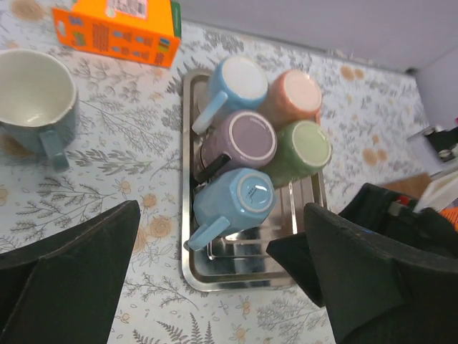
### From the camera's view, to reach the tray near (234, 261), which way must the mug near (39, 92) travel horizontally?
Right

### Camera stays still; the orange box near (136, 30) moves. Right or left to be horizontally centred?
Right

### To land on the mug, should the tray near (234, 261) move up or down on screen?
Up

